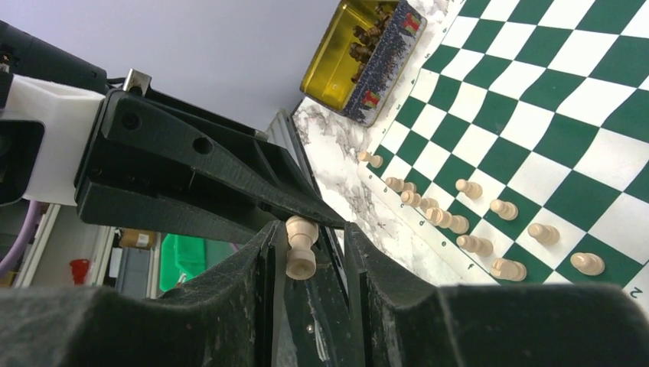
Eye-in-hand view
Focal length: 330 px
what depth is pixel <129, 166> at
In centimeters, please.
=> 16.6 cm
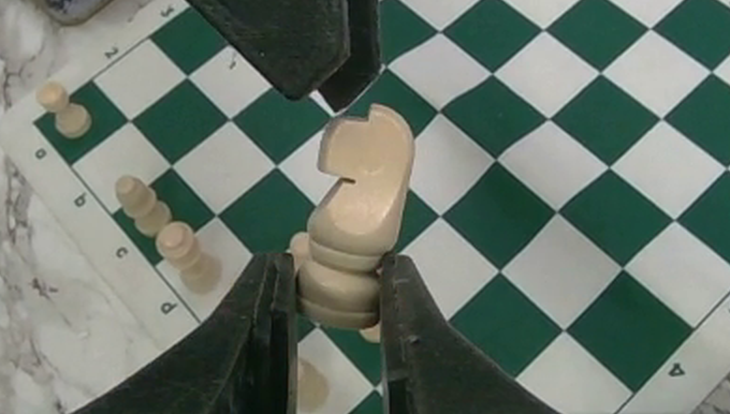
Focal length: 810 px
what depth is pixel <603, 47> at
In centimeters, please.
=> 39.9 cm
